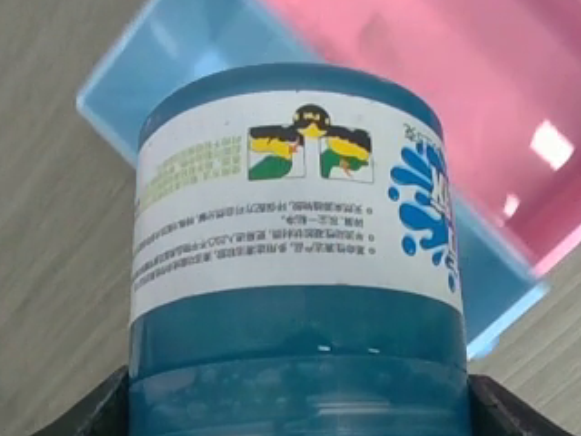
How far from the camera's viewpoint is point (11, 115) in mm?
359

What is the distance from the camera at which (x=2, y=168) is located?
0.363m

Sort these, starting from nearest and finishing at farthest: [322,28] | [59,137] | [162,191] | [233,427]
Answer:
[233,427] < [162,191] < [322,28] < [59,137]

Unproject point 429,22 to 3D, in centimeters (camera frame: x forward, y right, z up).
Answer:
(30.3, 5.8, 8.1)

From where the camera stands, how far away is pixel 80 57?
34.7 centimetres

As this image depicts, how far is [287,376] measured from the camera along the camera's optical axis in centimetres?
10.4

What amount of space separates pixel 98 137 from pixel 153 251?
0.787 feet

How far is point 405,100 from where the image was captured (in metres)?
0.128

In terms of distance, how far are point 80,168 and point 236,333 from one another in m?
0.265

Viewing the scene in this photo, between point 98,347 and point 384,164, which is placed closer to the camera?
point 384,164

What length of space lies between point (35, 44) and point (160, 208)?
0.260 meters

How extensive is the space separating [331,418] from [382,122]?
0.051 m

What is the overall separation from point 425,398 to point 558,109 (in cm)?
21.8

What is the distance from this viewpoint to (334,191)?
0.380 ft

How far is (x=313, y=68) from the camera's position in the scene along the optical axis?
0.124 meters

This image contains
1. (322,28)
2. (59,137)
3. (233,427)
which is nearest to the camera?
(233,427)

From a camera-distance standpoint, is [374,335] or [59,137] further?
[59,137]

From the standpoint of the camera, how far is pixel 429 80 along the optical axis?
30.6 cm

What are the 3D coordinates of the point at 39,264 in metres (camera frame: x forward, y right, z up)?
(0.365, -0.126, -0.024)

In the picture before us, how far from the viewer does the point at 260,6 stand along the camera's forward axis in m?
0.247

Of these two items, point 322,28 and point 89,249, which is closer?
point 322,28

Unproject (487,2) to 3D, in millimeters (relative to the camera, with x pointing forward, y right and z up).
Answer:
(297, 81, 87)

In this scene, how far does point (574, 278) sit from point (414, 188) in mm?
208
